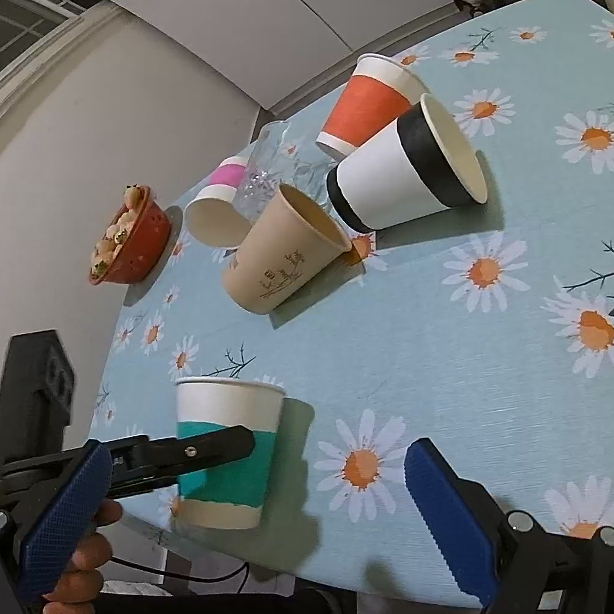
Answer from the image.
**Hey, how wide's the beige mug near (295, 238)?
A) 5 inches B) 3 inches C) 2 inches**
C

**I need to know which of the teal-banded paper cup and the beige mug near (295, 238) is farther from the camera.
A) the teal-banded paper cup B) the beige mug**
B

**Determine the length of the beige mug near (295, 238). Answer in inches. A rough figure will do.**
4 inches

